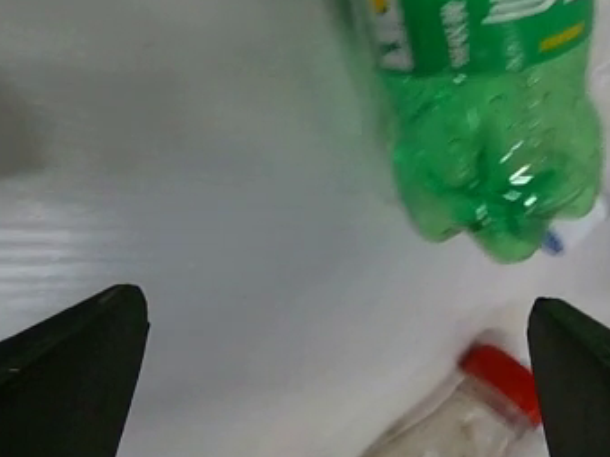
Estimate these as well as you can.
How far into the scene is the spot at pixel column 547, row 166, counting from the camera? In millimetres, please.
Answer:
From the lens, the spot at pixel column 547, row 166 is about 190 mm away.
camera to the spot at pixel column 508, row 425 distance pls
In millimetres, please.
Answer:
From where the picture was taken, the spot at pixel column 508, row 425 is about 292 mm away.
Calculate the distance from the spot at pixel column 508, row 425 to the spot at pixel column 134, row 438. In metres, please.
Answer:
The spot at pixel column 134, row 438 lies at a distance from the spot at pixel column 508, row 425 of about 0.156 m.
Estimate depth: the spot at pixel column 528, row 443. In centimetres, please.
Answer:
From the viewpoint of this photo, the spot at pixel column 528, row 443 is 32.2 cm away.
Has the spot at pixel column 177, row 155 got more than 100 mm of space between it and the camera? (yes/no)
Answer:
yes
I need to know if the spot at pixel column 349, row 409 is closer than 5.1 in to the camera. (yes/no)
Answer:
no
